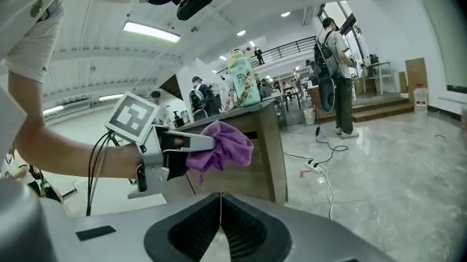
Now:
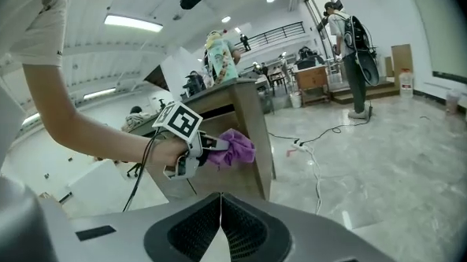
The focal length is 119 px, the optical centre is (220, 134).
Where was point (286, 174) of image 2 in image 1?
[298, 197]
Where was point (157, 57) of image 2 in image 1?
[173, 66]
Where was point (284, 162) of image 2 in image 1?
[297, 184]
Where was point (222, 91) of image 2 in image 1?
[246, 116]
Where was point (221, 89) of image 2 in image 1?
[245, 114]
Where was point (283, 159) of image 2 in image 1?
[297, 180]
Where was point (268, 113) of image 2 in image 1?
[281, 129]
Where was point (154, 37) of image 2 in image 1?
[171, 47]
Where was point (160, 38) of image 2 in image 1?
[177, 49]
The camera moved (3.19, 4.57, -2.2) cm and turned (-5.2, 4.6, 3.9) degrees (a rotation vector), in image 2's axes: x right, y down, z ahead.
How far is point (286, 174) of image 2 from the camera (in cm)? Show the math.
Match in image 1: (298, 197)
Lens distortion: too large to triangulate
Estimated depth ~ 86.3 cm
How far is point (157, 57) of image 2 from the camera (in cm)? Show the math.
Match in image 1: (173, 66)
Lens distortion: too large to triangulate
Estimated depth ~ 321.7 cm
